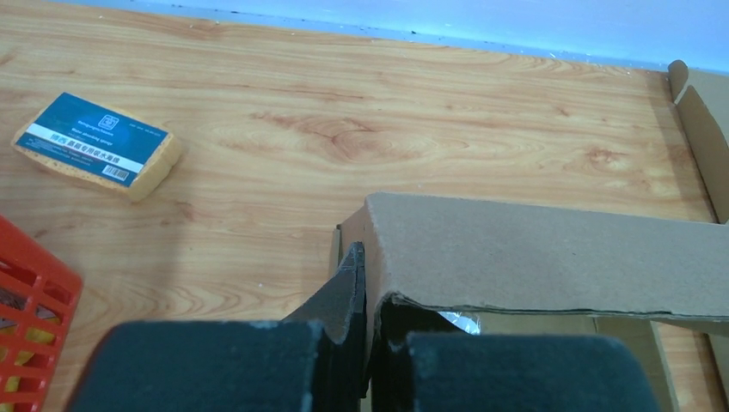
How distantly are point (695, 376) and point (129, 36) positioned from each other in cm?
67.3

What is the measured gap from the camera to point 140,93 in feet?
1.234

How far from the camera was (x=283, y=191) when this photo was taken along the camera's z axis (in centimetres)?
35.8

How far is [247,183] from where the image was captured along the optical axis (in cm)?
35.6

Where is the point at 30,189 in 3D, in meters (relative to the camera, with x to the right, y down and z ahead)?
(-0.298, -0.018, 0.321)

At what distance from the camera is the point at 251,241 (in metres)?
0.335

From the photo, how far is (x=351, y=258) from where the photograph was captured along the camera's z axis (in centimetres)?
12.7

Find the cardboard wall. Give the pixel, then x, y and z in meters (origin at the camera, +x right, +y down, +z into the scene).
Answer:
(550, 258), at (0.056, 0.015, 0.116)

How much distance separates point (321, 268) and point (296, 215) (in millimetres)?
56

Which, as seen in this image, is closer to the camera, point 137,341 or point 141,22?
point 137,341

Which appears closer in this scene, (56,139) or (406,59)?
(56,139)

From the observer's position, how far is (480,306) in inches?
3.64

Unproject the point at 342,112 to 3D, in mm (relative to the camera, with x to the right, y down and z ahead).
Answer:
(-31, -106, 406)

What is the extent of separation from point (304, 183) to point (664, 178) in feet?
1.400

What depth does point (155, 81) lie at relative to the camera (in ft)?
1.260

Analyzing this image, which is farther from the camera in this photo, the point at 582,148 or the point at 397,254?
the point at 582,148

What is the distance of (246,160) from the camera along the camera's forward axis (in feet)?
1.197

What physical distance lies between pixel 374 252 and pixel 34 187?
1.195 ft
